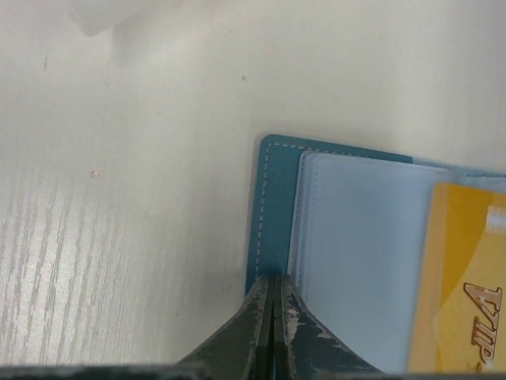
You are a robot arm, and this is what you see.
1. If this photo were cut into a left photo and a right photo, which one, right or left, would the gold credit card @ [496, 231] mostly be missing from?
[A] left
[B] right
[A] left
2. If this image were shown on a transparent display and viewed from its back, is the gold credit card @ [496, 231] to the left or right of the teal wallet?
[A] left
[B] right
[A] left
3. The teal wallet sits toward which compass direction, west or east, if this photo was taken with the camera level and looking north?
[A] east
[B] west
[A] east
